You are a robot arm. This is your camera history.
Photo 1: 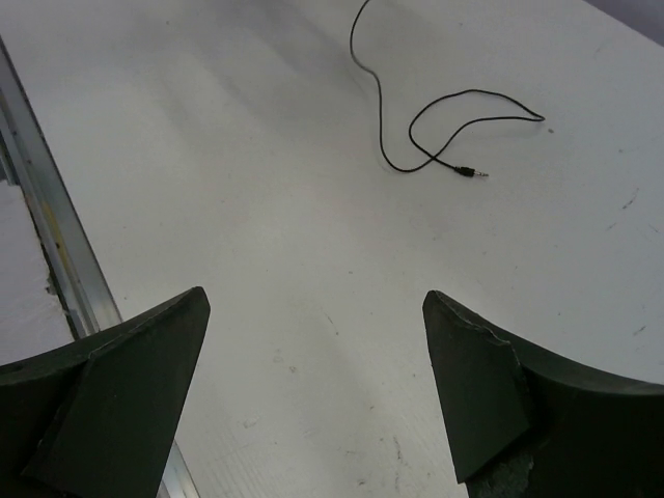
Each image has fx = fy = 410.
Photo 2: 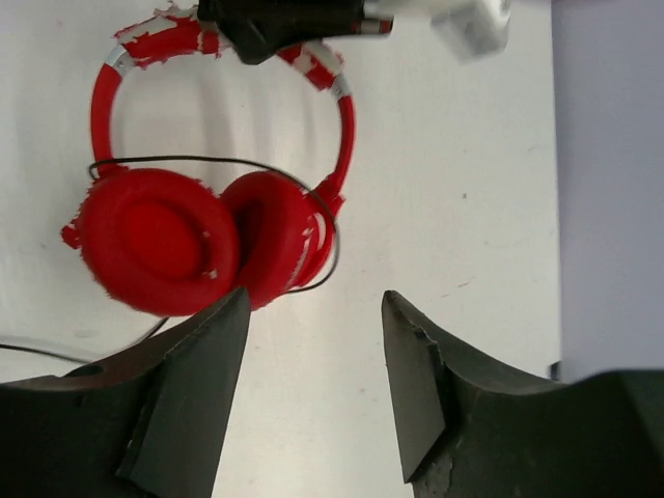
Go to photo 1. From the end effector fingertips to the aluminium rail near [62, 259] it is 37 centimeters.
